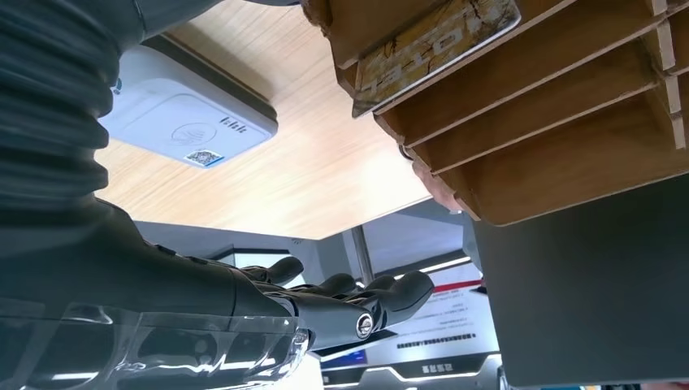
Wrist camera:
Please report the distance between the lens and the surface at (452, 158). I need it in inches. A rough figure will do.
7 in
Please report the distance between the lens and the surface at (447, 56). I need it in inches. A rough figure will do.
4 in
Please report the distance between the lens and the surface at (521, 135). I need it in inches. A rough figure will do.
6 in
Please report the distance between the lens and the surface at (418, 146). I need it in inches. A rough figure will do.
7 in
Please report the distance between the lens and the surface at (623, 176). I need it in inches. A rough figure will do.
7 in
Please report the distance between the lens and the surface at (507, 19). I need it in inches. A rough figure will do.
3 in
